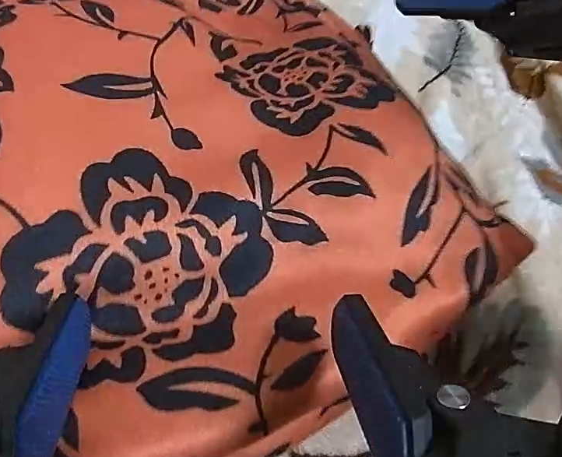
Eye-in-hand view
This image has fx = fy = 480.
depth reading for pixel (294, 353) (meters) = 0.144
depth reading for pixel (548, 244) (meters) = 0.286
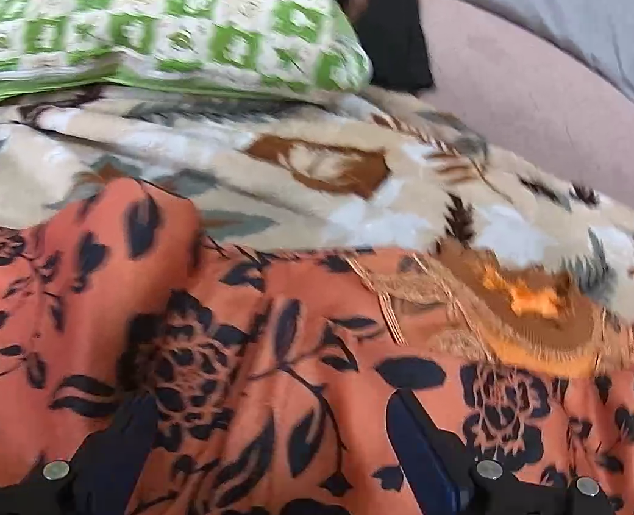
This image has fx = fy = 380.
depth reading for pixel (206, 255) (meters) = 0.194
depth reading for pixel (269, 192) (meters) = 0.265
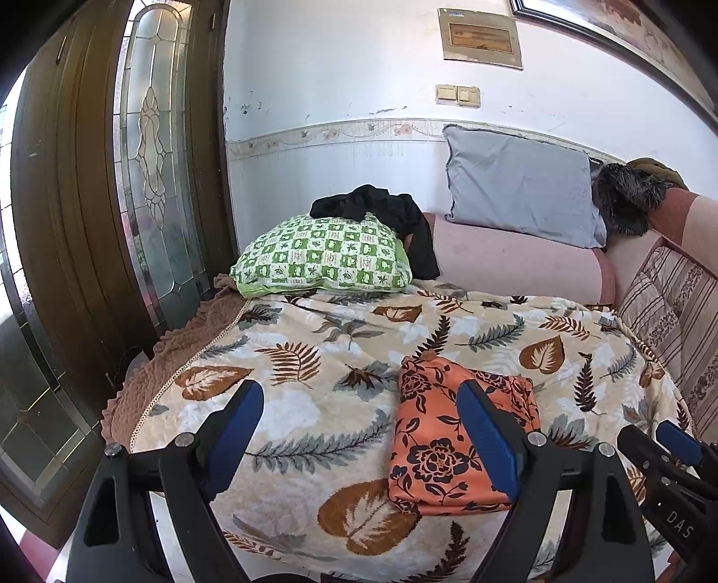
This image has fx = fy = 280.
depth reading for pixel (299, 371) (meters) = 0.532
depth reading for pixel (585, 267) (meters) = 0.691
